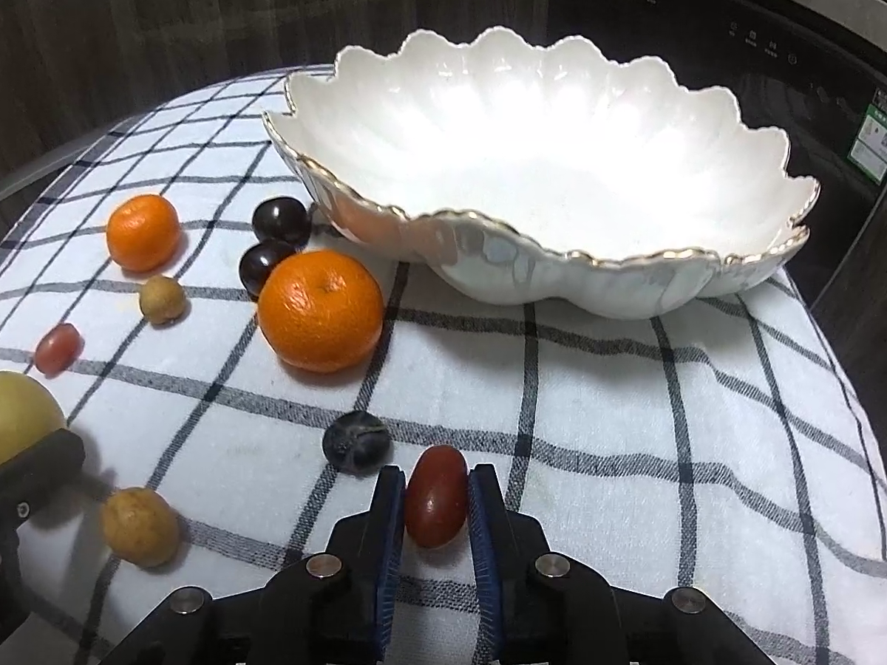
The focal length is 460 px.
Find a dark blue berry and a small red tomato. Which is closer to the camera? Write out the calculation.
Dark blue berry: pixel (357, 442), depth ≈ 14.0 cm
Small red tomato: pixel (437, 507), depth ≈ 11.2 cm
Depths: 11.2 < 14.0
Closer to the camera: small red tomato
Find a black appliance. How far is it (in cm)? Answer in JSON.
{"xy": [762, 47], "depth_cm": 30.0}
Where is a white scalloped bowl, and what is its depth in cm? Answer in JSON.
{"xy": [577, 273], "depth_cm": 13.0}
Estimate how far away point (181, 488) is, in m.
0.14
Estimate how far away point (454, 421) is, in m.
0.16
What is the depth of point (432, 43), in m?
0.28
